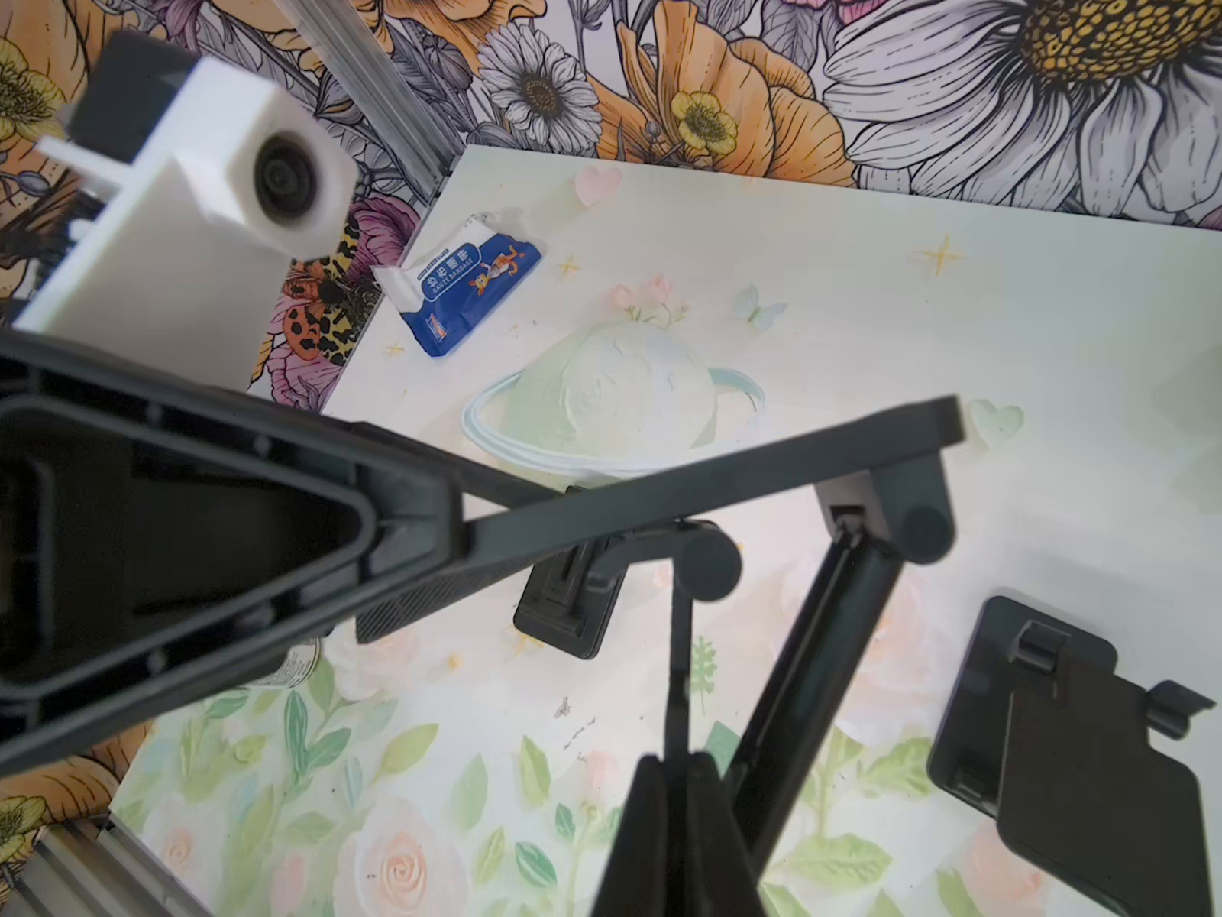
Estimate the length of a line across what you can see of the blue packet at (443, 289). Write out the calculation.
Physical size ≈ 12.8 cm
Edge pixels: (402, 317), (519, 239)
Size in the image = √((519 − 402)² + (317 − 239)²) = 141 px
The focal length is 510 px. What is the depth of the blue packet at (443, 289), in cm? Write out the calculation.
Distance from the camera = focal length × physical size / size in the image = 510 × 12.8 / 141 = 46.3 cm
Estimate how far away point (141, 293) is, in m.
0.11
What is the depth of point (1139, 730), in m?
0.22
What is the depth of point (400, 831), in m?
0.38
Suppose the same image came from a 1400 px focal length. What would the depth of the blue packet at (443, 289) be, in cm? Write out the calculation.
Distance from the camera = focal length × physical size / size in the image = 1400 × 12.8 / 141 = 127.1 cm
